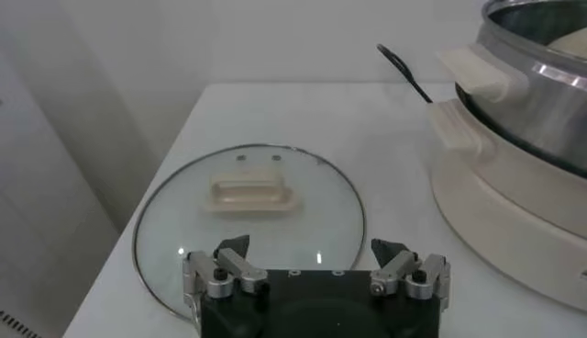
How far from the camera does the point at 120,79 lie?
0.651m

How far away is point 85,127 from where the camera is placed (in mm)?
732

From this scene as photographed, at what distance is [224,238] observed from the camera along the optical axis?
1.144 feet

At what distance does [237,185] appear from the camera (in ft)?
1.142

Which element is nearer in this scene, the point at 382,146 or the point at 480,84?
the point at 480,84

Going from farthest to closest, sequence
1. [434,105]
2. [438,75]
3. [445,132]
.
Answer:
[438,75]
[434,105]
[445,132]

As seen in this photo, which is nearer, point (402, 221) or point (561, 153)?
point (561, 153)

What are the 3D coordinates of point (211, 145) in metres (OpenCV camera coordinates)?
(-0.135, -0.040, 0.486)

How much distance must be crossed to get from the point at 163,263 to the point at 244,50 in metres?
0.445

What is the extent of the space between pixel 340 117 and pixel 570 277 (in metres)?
0.375

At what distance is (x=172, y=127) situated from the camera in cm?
72.6

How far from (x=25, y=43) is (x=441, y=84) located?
0.872 metres

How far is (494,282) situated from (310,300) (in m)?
0.268

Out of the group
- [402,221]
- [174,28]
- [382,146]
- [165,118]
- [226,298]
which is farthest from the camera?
[165,118]

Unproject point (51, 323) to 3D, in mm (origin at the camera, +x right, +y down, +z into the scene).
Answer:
(-464, 292, 570)

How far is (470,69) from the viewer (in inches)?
9.73

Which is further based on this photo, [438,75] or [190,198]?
[438,75]

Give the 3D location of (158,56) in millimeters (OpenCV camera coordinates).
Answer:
(-283, -234, 619)

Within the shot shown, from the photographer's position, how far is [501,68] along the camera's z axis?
0.238 meters

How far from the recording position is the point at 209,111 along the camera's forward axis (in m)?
0.566

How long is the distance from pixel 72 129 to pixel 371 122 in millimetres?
714

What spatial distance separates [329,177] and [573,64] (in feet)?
0.903

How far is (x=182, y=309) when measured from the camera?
0.288 m
